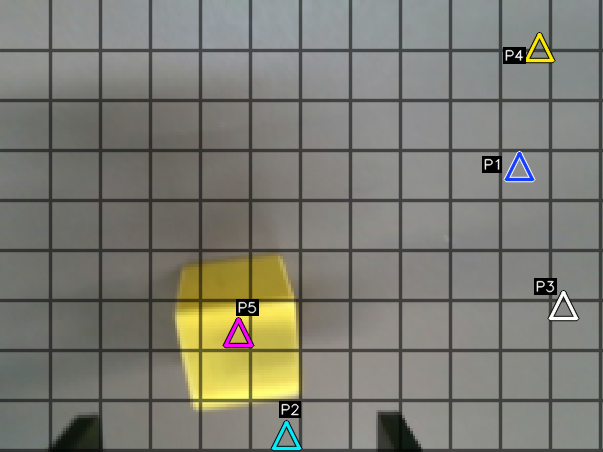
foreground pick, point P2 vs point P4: point P4
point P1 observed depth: 23.0 cm
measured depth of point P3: 26.2 cm
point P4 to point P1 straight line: 5.2 cm
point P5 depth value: 18.5 cm
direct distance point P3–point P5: 18.5 cm
